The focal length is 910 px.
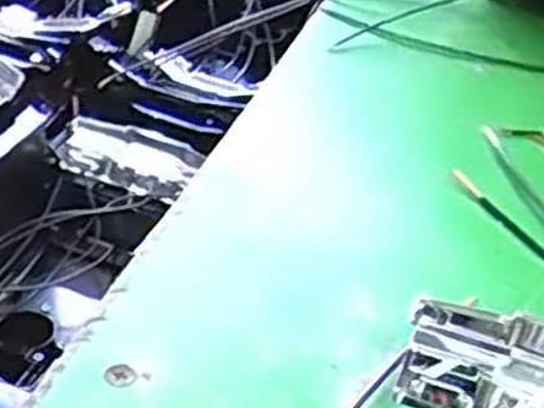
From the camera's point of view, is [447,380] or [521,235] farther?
[521,235]

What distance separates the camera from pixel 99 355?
27.3cm

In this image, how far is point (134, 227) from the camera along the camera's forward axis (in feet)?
1.807

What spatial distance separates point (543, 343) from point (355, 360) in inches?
2.27

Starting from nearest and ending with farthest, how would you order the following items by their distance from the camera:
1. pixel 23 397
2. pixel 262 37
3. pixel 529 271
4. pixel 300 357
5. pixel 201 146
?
pixel 23 397, pixel 300 357, pixel 529 271, pixel 201 146, pixel 262 37

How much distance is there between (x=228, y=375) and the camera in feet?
0.911

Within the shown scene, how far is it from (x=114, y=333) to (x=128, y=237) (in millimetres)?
274

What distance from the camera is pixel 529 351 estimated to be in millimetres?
280

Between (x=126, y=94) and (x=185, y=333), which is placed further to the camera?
(x=126, y=94)

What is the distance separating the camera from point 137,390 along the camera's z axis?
0.266 meters

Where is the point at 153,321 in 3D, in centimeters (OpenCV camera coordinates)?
(-3.8, 3.8, 29.1)

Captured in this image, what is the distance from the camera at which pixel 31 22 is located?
64.4 cm

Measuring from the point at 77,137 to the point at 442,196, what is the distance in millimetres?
270

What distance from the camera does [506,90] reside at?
1.476 feet

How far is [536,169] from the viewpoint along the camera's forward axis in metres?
0.397

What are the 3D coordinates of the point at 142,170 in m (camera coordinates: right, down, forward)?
(-0.080, -0.020, 0.565)

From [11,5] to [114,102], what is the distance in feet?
0.416

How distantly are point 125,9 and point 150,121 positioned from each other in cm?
10.8

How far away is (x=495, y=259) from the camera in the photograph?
0.345m

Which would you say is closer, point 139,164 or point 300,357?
point 300,357

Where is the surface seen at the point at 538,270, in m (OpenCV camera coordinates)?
(0.099, 0.025, 0.340)

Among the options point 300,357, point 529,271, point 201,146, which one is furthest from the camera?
point 201,146

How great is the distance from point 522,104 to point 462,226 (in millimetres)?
103
